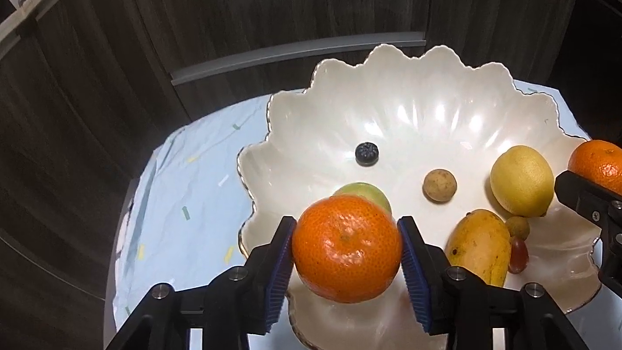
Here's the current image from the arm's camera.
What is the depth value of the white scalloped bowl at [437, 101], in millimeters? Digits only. 263
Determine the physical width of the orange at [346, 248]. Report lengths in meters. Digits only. 0.042
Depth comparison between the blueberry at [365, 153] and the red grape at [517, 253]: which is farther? blueberry
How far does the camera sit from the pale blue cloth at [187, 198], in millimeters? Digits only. 228
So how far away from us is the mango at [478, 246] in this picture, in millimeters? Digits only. 155
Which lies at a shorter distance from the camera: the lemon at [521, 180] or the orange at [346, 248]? orange
